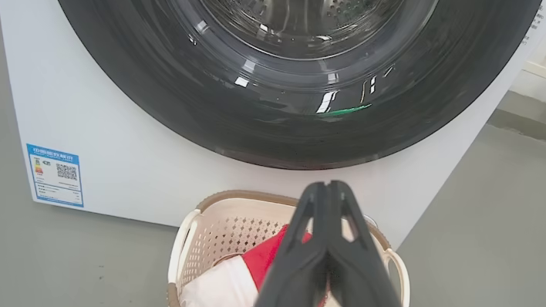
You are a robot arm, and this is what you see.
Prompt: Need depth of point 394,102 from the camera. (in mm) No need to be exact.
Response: ~408 millimetres

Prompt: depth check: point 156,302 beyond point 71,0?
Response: Yes

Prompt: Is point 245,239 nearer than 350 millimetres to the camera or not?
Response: No

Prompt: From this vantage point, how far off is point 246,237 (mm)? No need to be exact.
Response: ~569 millimetres

